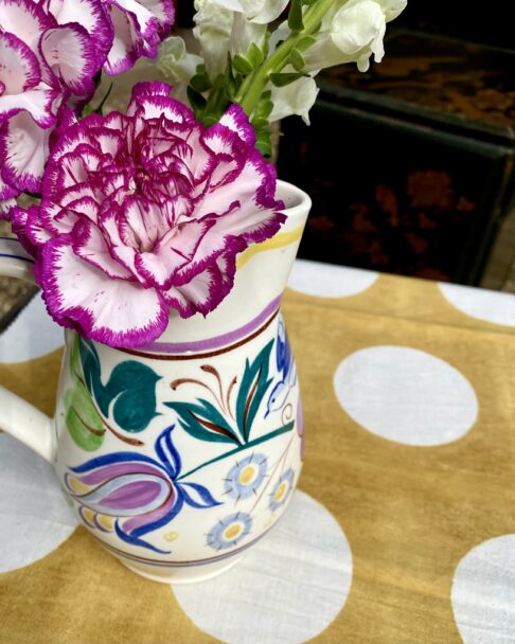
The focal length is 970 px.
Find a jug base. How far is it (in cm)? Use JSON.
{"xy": [180, 571], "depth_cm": 33.5}
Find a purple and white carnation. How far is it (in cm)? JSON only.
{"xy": [146, 216], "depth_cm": 25.2}
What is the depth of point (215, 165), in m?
0.25
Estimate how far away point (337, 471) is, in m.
0.40
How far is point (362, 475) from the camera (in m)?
0.40
